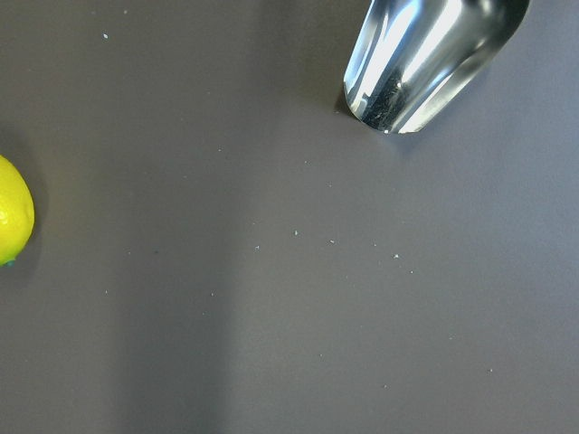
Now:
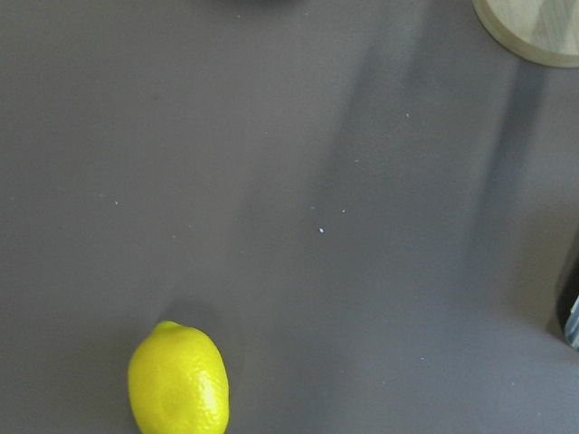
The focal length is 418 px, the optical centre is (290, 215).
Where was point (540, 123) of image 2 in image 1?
out of view
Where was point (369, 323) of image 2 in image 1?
[165, 124]
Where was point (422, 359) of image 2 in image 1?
[219, 151]
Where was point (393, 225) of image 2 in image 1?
[178, 21]
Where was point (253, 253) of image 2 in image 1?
[40, 70]
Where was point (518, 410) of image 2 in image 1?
[312, 185]
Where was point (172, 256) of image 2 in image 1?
out of view
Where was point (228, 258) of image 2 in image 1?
[15, 79]
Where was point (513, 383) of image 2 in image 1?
[306, 161]
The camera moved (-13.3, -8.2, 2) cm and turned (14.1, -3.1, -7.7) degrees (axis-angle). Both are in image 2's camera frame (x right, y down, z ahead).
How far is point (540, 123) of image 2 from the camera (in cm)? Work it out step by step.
Match in image 1: out of view, so can't triangulate
Estimated depth ~ 33.7 cm
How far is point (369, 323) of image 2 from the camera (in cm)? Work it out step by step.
Match in image 1: (165, 124)
Lens distortion: small
Without the rotation = (165, 124) rotated by (-14.1, 3.1, 7.7) degrees = (198, 215)
Disparity in x = 198 - 369 = -171 px
Pixels from centre = 198 - 290 = -92 px
Depth = (focal length * move right - pixels from centre * move ahead) / disparity = (418 * (-13.3) - (-92) * 2) / (-171) = (-5559.4 - (-184)) / (-171) = -5375.4 / (-171) = 31.4 cm
